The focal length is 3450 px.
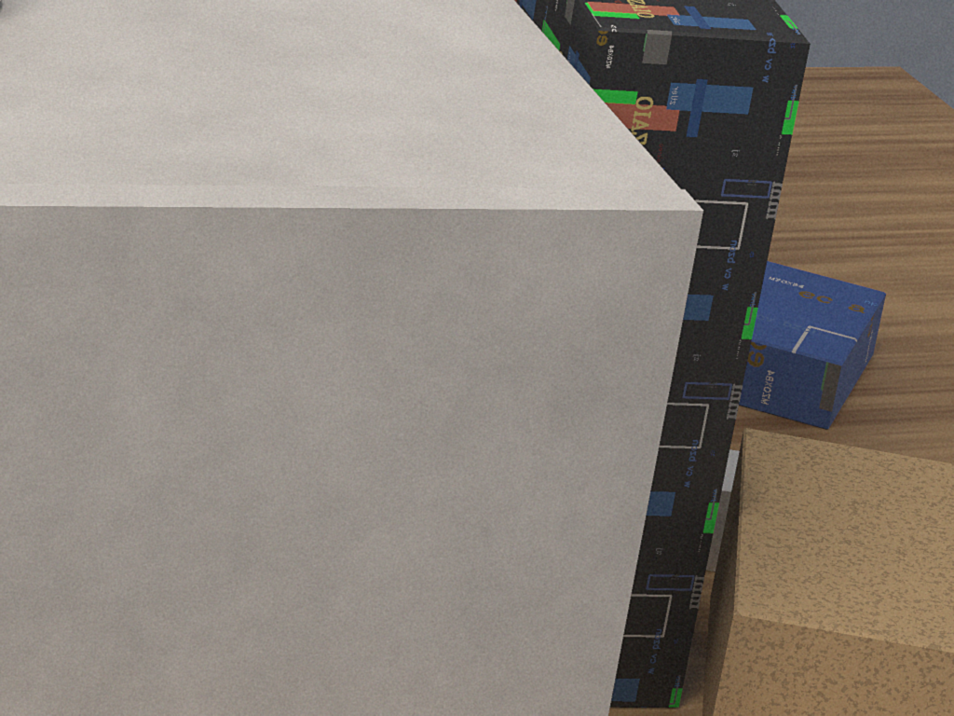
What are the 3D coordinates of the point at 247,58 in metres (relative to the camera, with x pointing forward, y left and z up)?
(0.884, 0.059, 0.077)

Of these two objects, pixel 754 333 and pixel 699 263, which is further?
pixel 754 333

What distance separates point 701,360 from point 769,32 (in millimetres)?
97

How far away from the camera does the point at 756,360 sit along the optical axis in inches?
47.79

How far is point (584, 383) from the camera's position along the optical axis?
0.847m

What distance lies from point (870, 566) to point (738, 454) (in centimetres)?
13.2

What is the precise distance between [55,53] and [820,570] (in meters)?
0.274

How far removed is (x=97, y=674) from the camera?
841 mm

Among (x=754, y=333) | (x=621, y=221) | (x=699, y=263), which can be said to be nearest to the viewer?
(x=621, y=221)

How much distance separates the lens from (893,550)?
3.297 feet

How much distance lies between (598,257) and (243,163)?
0.088 m

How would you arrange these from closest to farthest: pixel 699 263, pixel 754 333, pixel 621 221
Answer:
pixel 621 221
pixel 699 263
pixel 754 333

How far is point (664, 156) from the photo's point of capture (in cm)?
94.3

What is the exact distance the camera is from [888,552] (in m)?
1.003

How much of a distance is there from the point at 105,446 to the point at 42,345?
32 mm

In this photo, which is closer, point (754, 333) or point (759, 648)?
point (759, 648)

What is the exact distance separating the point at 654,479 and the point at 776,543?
42 mm

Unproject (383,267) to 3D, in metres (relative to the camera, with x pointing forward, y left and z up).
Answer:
(0.814, 0.022, 0.021)

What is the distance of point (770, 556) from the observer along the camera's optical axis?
99.1 cm

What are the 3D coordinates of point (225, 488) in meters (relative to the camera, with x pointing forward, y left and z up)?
(0.828, 0.060, -0.031)

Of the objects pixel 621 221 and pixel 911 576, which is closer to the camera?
pixel 621 221

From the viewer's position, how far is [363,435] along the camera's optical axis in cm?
83.4

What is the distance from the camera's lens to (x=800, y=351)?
1.208 metres
